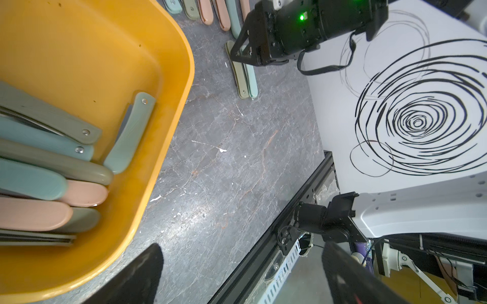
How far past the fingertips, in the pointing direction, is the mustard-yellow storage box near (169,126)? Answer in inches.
4.0
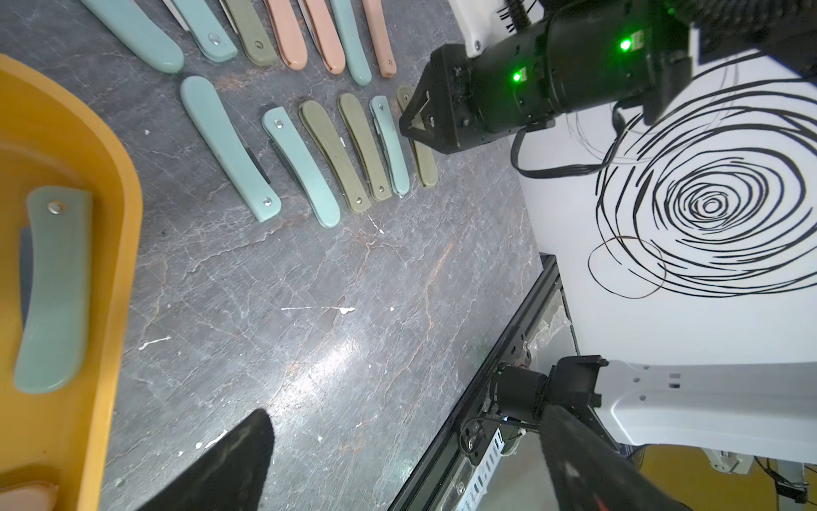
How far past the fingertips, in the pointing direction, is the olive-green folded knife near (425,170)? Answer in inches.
11.4
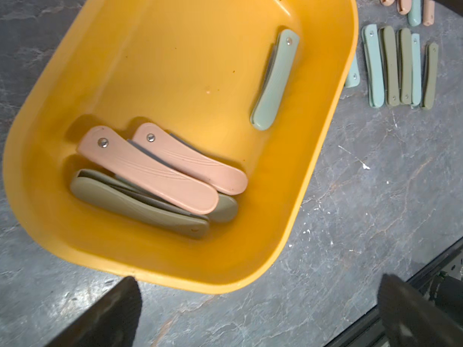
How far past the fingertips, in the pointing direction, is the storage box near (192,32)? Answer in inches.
6.2
